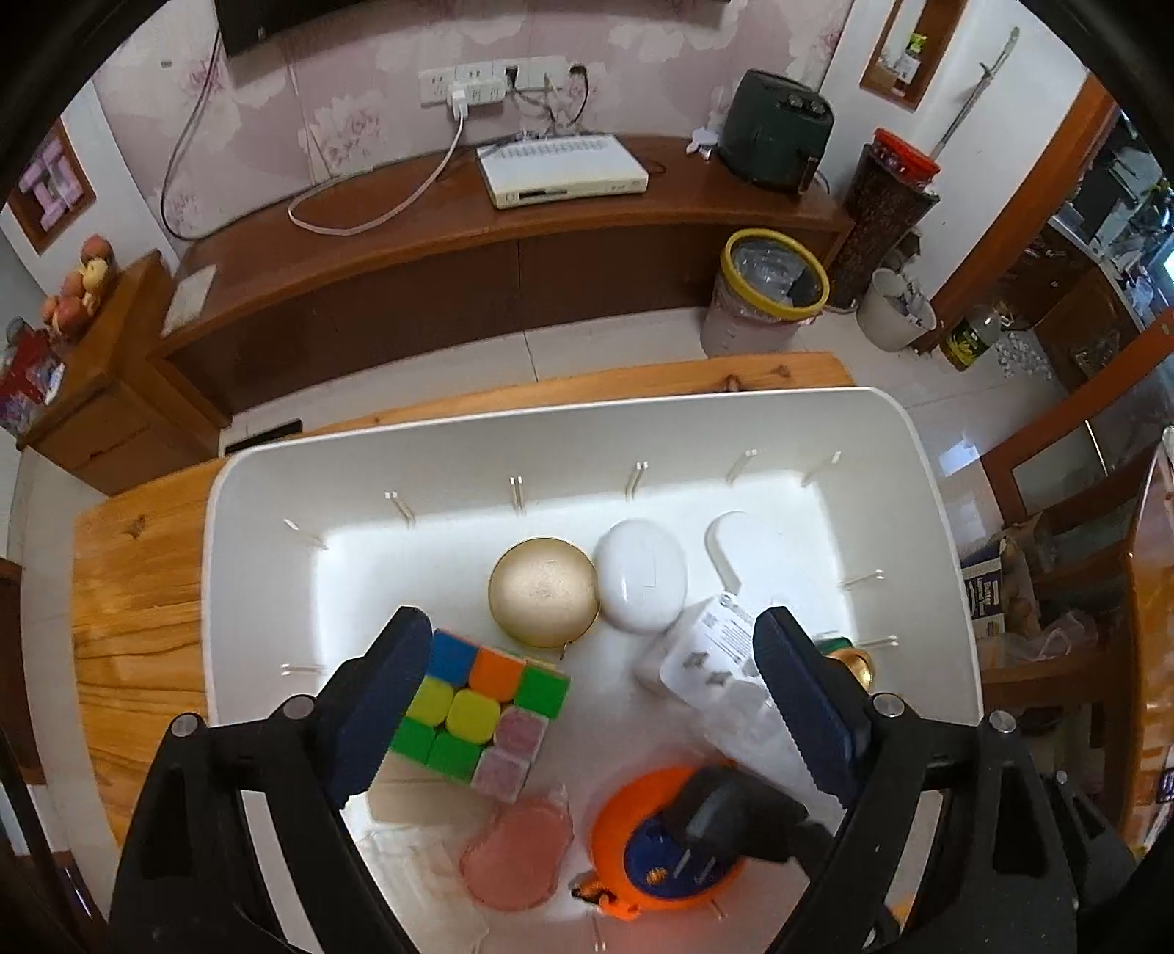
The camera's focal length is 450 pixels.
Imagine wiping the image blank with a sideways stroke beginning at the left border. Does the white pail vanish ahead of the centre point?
no
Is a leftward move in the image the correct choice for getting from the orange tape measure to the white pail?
no
